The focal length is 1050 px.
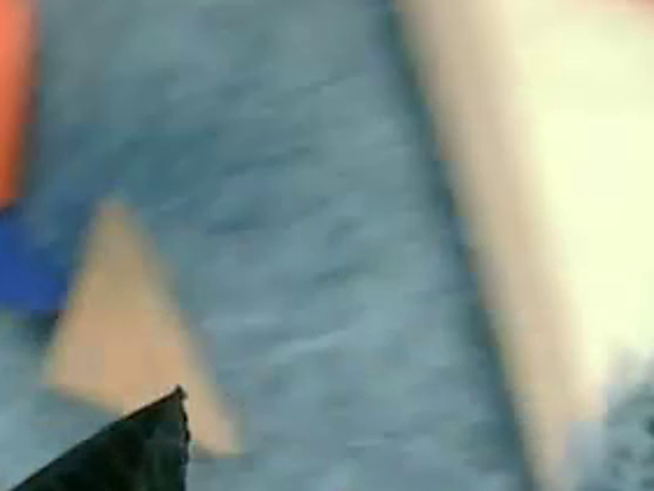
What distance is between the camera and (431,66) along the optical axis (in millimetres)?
170

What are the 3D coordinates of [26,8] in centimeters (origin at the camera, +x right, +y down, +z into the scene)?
(-4.8, -3.8, 16.7)

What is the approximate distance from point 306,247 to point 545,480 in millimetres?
55

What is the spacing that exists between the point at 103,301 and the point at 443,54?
0.07 meters

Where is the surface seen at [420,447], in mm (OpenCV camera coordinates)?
(16, 35, 185)

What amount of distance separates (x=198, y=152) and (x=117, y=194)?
1.6 centimetres

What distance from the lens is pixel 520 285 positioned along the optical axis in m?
0.17

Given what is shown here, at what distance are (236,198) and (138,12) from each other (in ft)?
0.11

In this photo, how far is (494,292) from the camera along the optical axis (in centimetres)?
17.6

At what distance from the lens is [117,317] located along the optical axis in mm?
170

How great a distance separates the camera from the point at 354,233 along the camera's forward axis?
177 millimetres

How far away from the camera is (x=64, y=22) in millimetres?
169

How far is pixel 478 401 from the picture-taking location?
18.3cm

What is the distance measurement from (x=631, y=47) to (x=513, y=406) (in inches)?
2.42

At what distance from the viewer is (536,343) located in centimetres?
17.7

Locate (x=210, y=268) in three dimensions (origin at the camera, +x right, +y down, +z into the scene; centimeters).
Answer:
(-2.0, 0.4, 17.8)

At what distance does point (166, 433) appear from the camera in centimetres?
11.9

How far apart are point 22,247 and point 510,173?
0.08m
